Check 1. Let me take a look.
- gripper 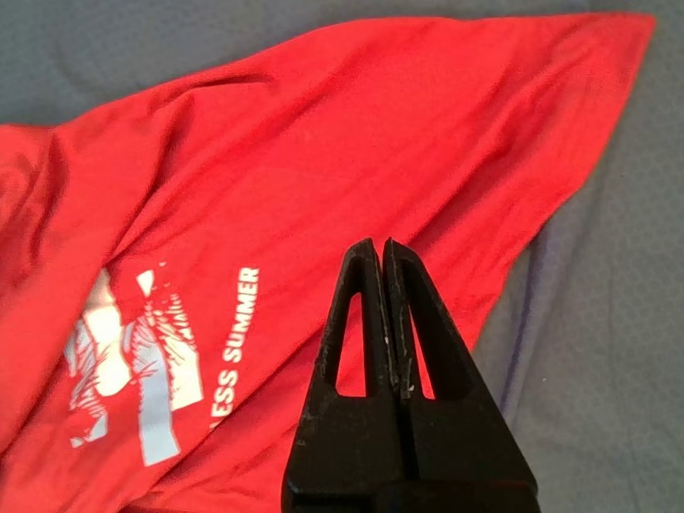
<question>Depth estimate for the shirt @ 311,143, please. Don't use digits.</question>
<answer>Two hundred eighty-six millimetres</answer>
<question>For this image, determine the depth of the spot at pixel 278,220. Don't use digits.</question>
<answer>Two hundred eighty-nine millimetres</answer>
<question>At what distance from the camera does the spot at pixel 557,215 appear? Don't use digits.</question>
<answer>Two hundred seventy-three millimetres</answer>
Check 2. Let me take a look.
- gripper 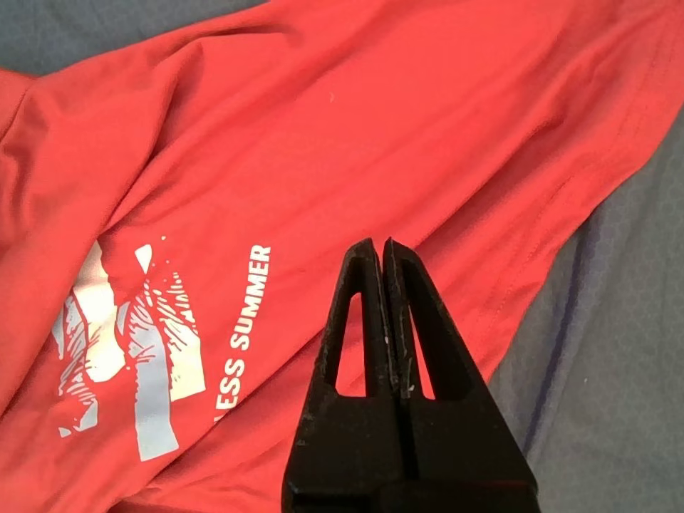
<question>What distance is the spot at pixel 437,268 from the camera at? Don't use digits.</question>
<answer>Two hundred forty-six millimetres</answer>
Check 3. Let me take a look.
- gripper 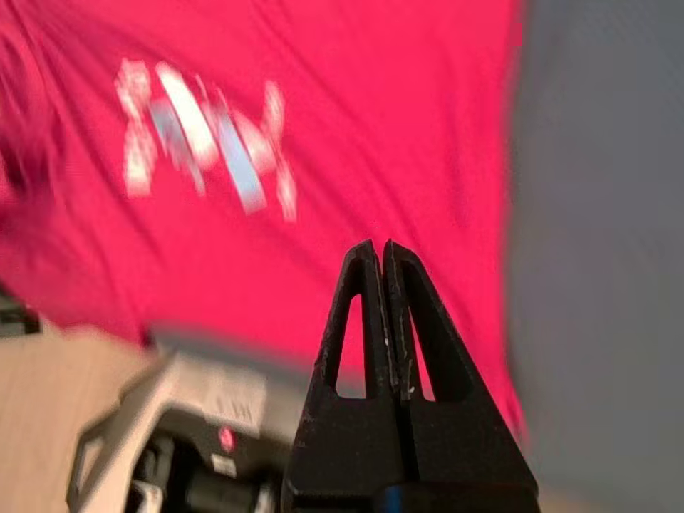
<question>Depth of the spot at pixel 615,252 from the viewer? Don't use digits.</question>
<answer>Three hundred eighty millimetres</answer>
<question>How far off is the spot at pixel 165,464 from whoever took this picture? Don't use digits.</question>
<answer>Eight hundred forty-two millimetres</answer>
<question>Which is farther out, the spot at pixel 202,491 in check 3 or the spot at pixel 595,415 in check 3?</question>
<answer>The spot at pixel 202,491 in check 3</answer>
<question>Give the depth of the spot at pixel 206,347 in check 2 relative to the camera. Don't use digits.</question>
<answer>Two hundred sixty-two millimetres</answer>
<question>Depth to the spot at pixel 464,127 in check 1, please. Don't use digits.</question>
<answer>Two hundred eighty millimetres</answer>
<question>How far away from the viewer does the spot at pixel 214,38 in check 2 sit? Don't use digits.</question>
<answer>Two hundred forty-nine millimetres</answer>
